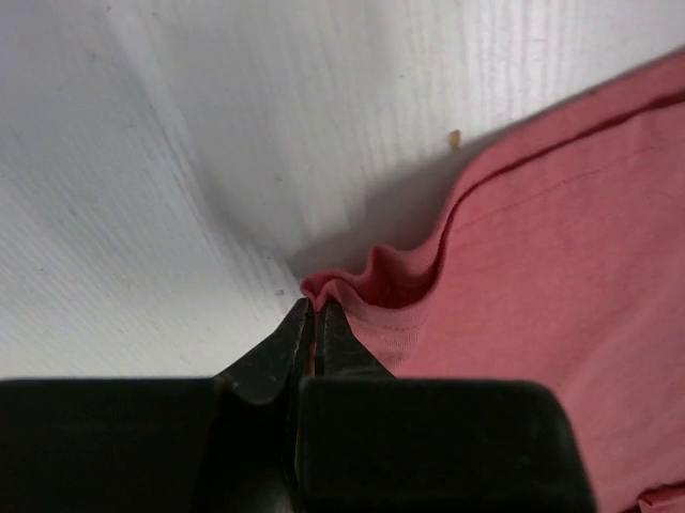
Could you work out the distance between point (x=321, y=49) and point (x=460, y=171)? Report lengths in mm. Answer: 58 mm
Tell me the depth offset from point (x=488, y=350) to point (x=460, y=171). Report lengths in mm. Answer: -58 mm
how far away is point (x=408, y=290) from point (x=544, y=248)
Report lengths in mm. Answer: 54 mm
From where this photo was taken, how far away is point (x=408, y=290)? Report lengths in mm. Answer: 156 mm
